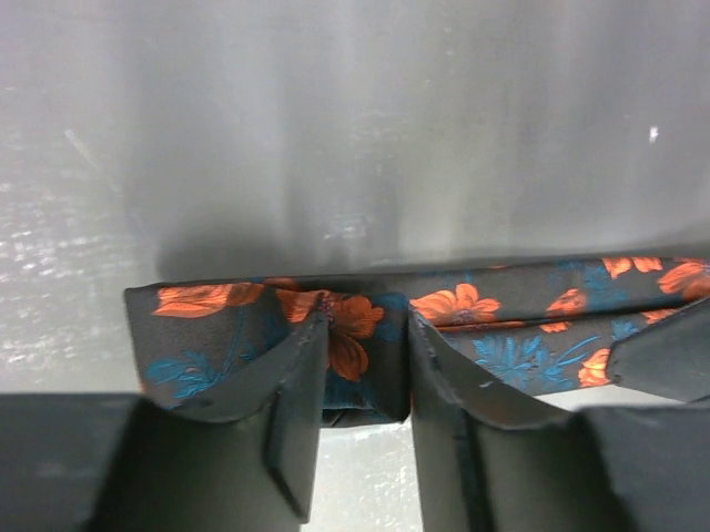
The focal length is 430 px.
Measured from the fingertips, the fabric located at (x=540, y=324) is 82 millimeters away.
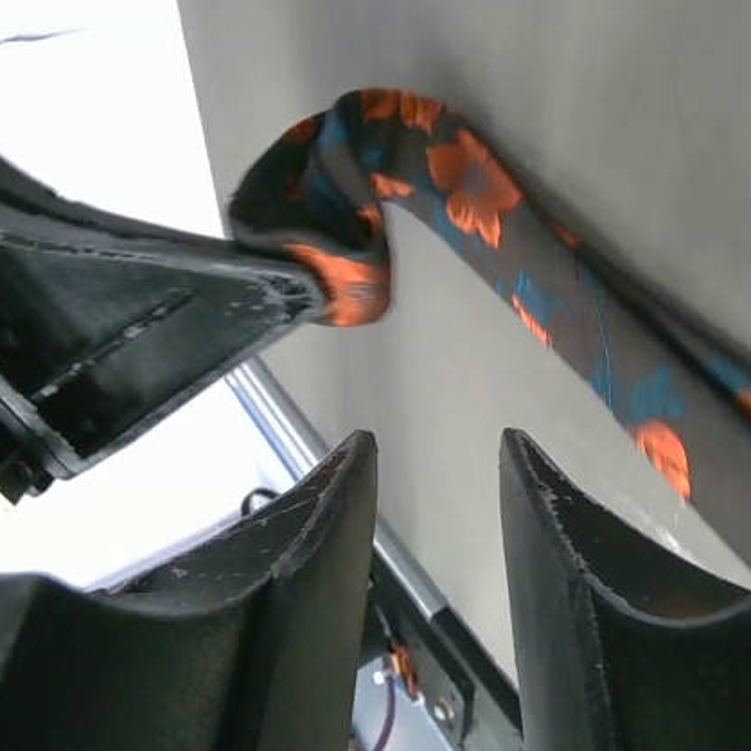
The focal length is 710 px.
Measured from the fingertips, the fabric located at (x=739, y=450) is 70 millimeters away.
